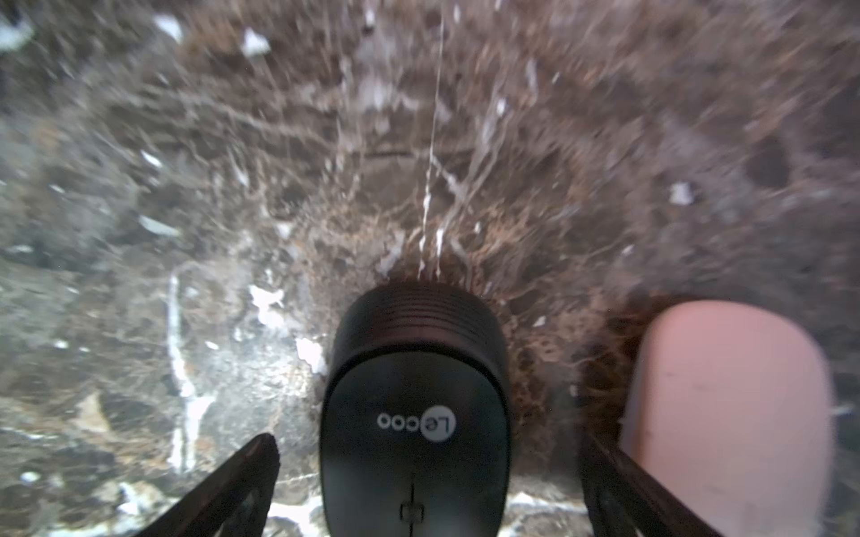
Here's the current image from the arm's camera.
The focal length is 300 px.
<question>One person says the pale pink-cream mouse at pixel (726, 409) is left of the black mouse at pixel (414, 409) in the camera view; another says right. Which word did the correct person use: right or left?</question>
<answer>right</answer>
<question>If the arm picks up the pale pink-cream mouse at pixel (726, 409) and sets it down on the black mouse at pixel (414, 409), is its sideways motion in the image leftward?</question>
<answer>yes</answer>
